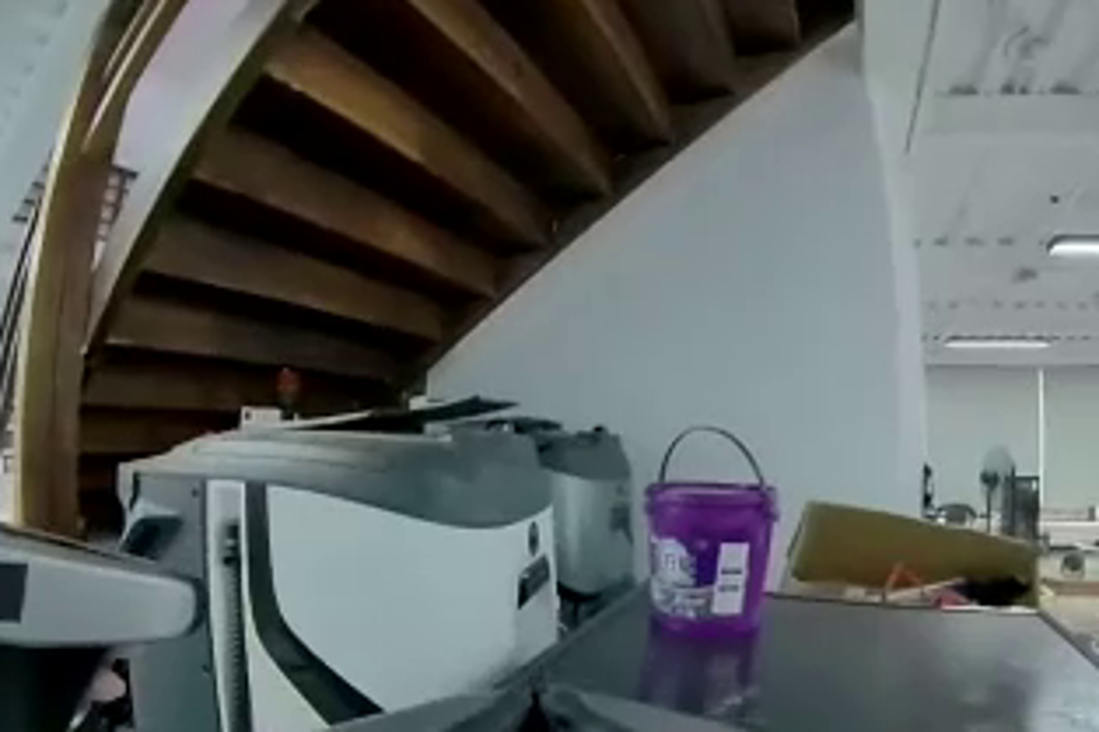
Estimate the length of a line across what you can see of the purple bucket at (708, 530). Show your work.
Actual size ~ 14.3 cm
Edges: (649, 532), (771, 532)
Size in pixels = 771 - 649 = 122 px
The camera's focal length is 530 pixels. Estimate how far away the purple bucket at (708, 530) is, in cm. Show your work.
Depth = focal length * actual size / size in pixels = 530 * 14.3 / 122 = 62.1 cm
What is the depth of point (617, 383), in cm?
180.7
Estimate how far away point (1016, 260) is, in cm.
310.6
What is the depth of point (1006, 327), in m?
4.263
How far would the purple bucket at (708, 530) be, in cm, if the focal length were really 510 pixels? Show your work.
Depth = focal length * actual size / size in pixels = 510 * 14.3 / 122 = 59.8 cm
